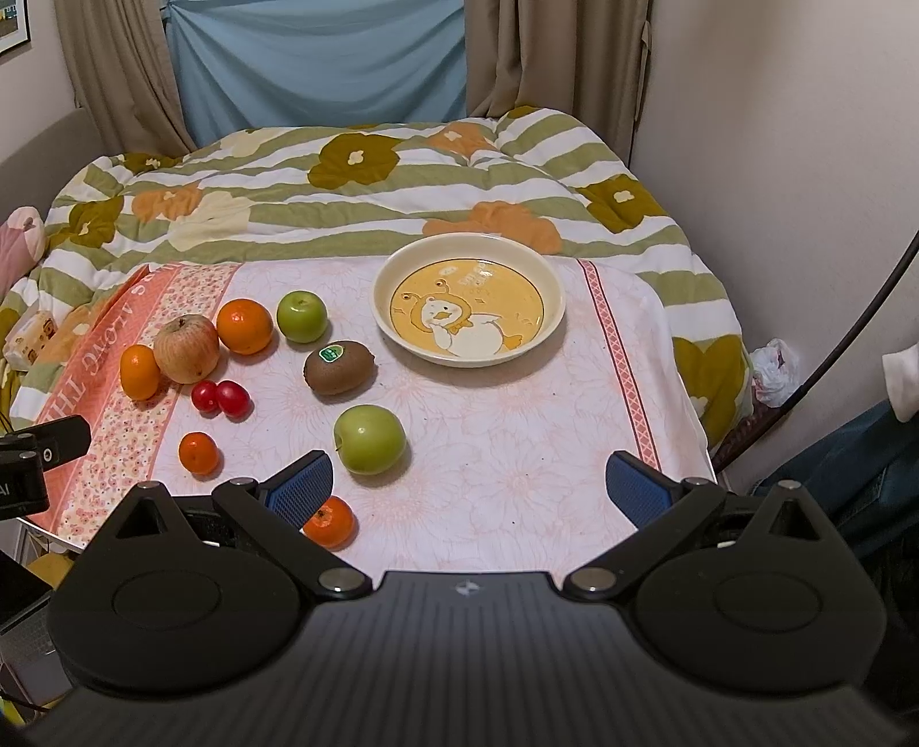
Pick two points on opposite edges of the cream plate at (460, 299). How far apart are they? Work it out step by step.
Physical size ≈ 19.6 cm
Edges: (371, 300), (564, 300)
Apparent size = 564 - 371 = 193 px
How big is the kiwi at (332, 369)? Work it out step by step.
Physical size ≈ 6.4 cm
Edges: (307, 382), (370, 352)
Apparent size = √((370 - 307)² + (382 - 352)²) = 70 px
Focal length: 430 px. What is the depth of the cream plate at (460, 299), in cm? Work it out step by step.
Distance from the camera = focal length · physical size / apparent size = 430 · 19.6 / 193 = 43.7 cm
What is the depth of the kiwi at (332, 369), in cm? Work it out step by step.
Distance from the camera = focal length · physical size / apparent size = 430 · 6.4 / 70 = 39.3 cm
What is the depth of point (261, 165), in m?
1.074
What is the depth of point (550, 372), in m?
0.407
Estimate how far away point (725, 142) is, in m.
0.884
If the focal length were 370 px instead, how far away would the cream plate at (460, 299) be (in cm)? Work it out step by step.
Distance from the camera = focal length · physical size / apparent size = 370 · 19.6 / 193 = 37.6 cm
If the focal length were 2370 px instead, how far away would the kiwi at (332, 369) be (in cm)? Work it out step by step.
Distance from the camera = focal length · physical size / apparent size = 2370 · 6.4 / 70 = 216.7 cm
